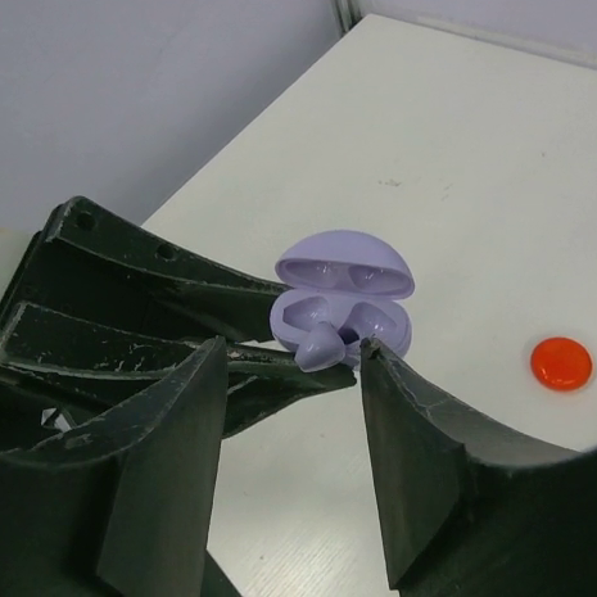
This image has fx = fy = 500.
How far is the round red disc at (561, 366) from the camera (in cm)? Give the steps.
Physical size ≈ 4.7 cm
Edges: (561, 338), (561, 390)
Size in the image = 390 - 338 = 52 px
Depth = focal length · physical size / size in the image = 500 · 4.7 / 52 = 45.2 cm
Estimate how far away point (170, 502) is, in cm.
7.8
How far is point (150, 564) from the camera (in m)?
0.072
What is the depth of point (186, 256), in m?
0.201
